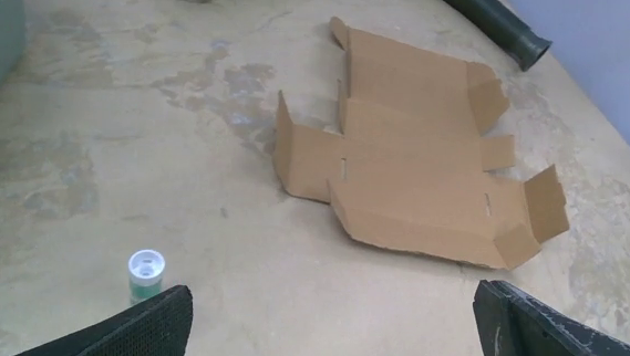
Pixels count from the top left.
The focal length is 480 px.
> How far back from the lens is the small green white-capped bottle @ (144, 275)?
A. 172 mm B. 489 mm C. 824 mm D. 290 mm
D
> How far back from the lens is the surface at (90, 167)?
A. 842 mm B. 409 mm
B
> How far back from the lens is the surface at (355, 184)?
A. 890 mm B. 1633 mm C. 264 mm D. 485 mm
D
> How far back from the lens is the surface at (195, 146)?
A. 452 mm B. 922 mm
A
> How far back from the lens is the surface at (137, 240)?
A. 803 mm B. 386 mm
B
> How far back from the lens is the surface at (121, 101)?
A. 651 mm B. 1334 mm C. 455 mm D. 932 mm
C
